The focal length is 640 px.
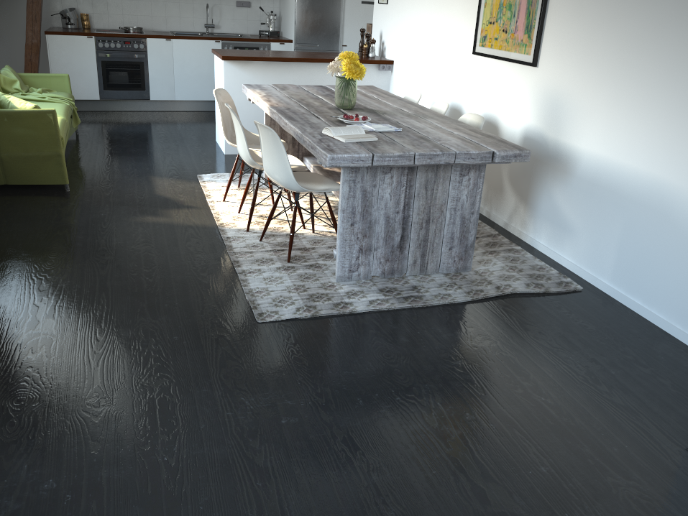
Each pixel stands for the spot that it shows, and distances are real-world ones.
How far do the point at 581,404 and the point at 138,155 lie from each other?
15.3ft

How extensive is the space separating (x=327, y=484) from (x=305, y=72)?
4.73 meters

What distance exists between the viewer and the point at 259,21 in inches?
341

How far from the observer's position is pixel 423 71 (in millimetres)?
5666

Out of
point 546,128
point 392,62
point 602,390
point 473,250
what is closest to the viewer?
point 602,390

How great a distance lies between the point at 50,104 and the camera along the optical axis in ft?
18.4

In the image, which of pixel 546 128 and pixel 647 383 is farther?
pixel 546 128

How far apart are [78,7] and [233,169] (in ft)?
15.6

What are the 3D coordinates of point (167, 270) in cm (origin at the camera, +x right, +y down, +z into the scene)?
(-100, 7, 358)

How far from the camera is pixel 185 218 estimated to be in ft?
14.5

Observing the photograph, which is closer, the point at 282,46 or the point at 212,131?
the point at 212,131

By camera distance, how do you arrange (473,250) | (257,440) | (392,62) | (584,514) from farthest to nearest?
(392,62) → (473,250) → (257,440) → (584,514)

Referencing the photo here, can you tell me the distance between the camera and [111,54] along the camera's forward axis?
7532 millimetres

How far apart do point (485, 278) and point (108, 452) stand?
2.31 meters

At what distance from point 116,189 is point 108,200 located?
293 mm

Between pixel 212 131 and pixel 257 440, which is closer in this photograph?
pixel 257 440

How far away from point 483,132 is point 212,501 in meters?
2.62

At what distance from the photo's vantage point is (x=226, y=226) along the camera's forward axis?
4275mm

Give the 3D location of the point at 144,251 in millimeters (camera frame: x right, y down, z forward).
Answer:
(-1197, -37, 3808)

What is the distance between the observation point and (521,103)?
4.30 meters

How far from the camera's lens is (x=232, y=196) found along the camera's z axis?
4.90 metres

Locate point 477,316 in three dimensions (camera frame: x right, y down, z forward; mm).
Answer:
(686, 301, 3277)

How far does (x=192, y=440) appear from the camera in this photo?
2252mm
